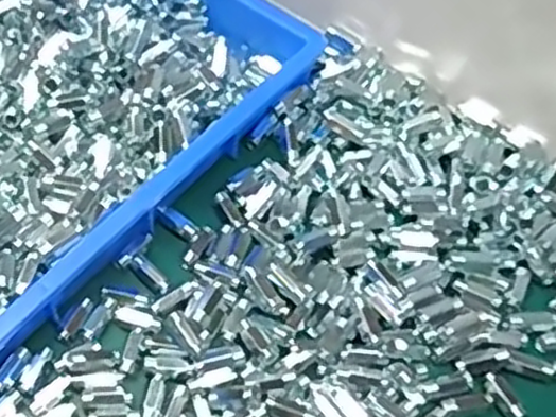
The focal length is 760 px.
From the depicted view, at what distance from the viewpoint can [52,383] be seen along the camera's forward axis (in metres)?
0.40

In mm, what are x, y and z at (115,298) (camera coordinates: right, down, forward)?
(-96, 52, 430)

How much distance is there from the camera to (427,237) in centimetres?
47.4

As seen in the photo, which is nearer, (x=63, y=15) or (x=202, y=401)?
(x=202, y=401)

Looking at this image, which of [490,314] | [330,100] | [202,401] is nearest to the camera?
[202,401]

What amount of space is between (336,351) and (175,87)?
0.20m

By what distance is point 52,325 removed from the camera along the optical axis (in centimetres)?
41.6

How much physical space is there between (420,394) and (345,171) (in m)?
0.15

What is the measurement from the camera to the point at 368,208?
489 millimetres

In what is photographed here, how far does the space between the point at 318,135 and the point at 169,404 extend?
213mm

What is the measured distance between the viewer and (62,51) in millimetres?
493

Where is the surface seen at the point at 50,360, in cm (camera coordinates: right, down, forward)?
(-12.7, 8.4, 40.3)

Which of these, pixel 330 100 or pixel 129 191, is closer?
pixel 129 191

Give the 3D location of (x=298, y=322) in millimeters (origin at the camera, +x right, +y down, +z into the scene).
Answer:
(9, 65, 440)

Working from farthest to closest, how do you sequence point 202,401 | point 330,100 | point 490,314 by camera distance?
point 330,100 > point 490,314 > point 202,401

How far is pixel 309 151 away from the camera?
507mm

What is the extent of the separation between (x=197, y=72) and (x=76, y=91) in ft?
0.26

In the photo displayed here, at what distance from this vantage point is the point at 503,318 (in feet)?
1.51

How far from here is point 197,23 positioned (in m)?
0.55

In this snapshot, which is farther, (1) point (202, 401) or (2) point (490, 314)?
(2) point (490, 314)

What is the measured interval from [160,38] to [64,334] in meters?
0.22

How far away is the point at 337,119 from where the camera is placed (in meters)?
0.52

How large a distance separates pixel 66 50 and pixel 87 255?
0.16m
